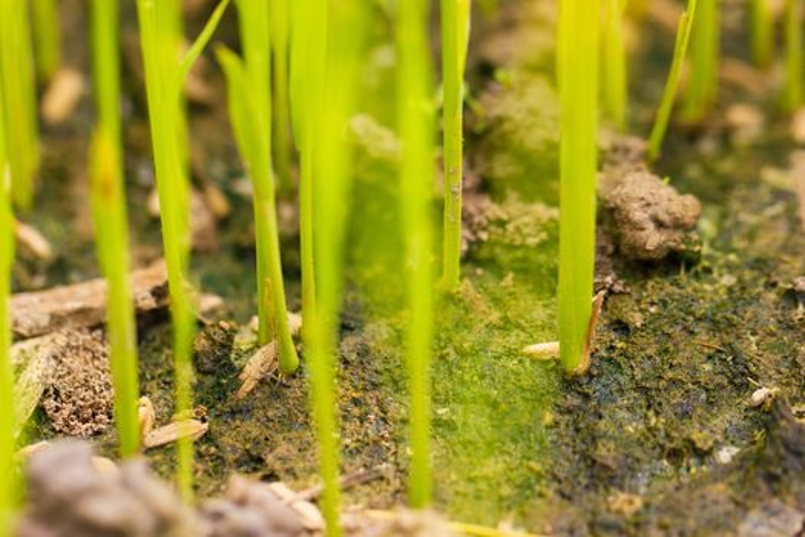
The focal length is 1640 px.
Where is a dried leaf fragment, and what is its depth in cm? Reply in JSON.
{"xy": [175, 433], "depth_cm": 19.1}
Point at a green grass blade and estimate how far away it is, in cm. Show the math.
Position in the image: (262, 198)
Opposite edges: (229, 51), (290, 370)
Apparent size = √((290 - 229)² + (370 - 51)²) = 325 px
Real size ≈ 3.4 cm
Distance from the camera = focal length · real size / apparent size = 1640 · 3.4 / 325 = 17.2 cm
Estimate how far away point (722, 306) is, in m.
0.206
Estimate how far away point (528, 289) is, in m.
0.210
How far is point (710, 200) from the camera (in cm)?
23.2
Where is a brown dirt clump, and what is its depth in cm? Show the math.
Position in the image: (80, 385)
Opposite edges: (77, 434), (83, 330)
Apparent size = √((83 - 77)² + (434 - 330)²) = 104 px
Real size ≈ 1.3 cm
Distance from the camera = focal length · real size / apparent size = 1640 · 1.3 / 104 = 20.5 cm
